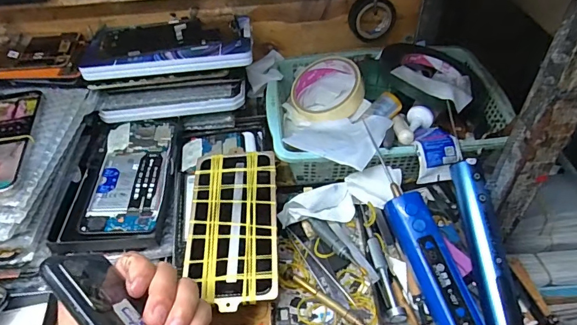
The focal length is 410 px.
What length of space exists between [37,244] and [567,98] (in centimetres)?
45.0

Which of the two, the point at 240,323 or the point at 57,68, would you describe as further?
the point at 57,68

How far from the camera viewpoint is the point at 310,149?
1.394 feet

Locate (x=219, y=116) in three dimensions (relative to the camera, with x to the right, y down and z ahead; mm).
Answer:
(-85, -57, 500)

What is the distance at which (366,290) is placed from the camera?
387mm

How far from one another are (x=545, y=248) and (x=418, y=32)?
0.32 meters

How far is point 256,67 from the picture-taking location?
0.52 metres

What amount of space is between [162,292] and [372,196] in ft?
0.79

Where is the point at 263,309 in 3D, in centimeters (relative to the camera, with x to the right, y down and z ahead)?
(-2.4, 13.9, 38.7)

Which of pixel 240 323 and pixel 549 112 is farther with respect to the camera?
pixel 240 323

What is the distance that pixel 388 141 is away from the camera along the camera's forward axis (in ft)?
1.38

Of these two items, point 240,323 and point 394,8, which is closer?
point 240,323

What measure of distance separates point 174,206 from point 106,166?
0.09 metres

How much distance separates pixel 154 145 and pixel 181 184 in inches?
2.35

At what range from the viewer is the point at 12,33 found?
1.608ft

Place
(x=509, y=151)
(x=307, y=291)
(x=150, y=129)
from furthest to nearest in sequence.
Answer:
(x=150, y=129) → (x=307, y=291) → (x=509, y=151)

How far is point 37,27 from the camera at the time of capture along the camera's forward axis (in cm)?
48.9

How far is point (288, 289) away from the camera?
39.5 centimetres

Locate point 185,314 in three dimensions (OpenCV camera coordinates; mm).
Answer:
(-73, 108, 290)

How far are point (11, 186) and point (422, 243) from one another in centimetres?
35.4

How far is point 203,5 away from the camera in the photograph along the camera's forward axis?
0.49 metres

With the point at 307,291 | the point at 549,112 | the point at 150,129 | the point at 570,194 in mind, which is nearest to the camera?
the point at 549,112

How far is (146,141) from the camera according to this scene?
46.8 centimetres
